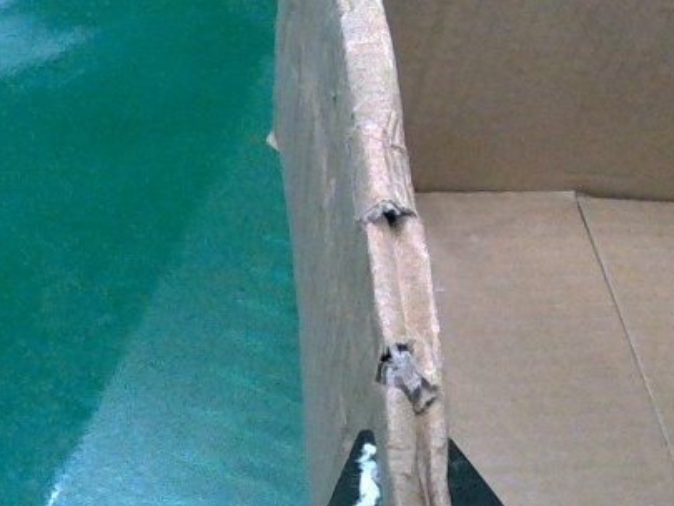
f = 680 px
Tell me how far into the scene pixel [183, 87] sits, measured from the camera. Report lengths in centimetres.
~41.4 centimetres
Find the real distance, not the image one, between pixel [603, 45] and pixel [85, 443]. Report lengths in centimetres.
~27.9 centimetres
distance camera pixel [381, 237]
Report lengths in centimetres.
~9.9 centimetres
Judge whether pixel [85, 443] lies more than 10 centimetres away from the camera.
Yes
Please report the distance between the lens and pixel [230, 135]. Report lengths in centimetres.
~39.4 centimetres
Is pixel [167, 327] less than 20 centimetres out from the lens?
No
